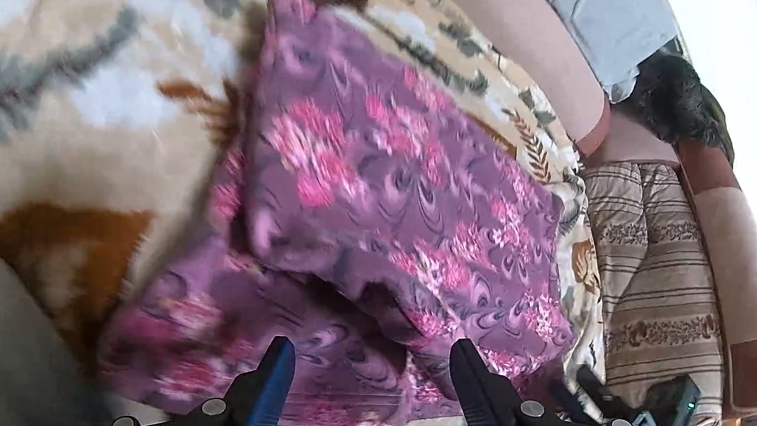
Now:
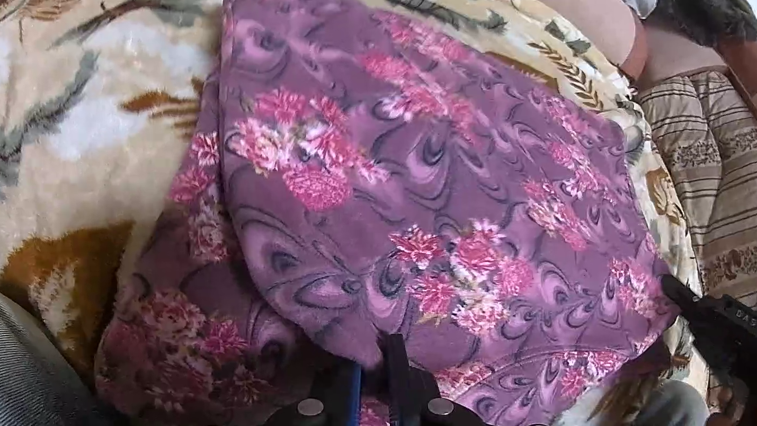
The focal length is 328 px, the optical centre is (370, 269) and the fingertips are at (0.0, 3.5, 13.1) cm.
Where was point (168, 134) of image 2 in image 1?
[200, 134]
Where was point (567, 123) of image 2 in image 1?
[519, 183]
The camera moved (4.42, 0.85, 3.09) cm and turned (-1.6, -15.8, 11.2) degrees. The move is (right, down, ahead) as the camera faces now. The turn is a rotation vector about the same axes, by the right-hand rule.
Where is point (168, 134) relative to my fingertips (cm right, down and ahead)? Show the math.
In image 1: (200, 134)
Lens distortion: too large to triangulate
Depth by eye ≈ 13.7 cm
Right of the camera ≈ -10.6 cm
Down from the camera ≈ -7.0 cm
Offset = (right, down, depth) − fingertips = (-10.6, -7.0, 13.7) − (0.0, 3.5, 13.1) = (-10.6, -10.5, 0.6) cm
If I closed now, would that point be between the fingertips? no
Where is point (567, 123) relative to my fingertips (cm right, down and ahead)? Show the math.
In image 1: (519, 183)
Lens distortion: too large to triangulate
Depth by eye ≈ 23.7 cm
Right of the camera ≈ 17.9 cm
Down from the camera ≈ -13.3 cm
Offset = (right, down, depth) − fingertips = (17.9, -13.3, 23.7) − (0.0, 3.5, 13.1) = (17.9, -16.8, 10.6) cm
If I closed now, would that point be between the fingertips? no
